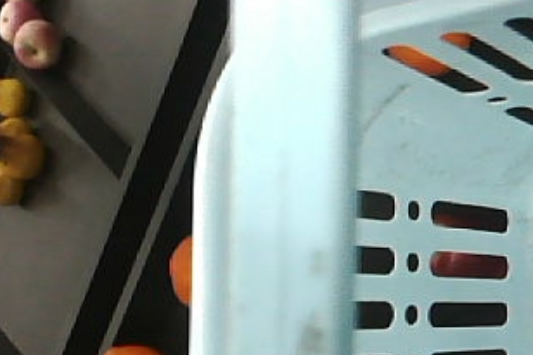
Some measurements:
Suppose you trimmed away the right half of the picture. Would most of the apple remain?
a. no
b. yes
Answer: b.
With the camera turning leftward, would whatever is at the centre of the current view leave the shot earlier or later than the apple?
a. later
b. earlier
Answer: b.
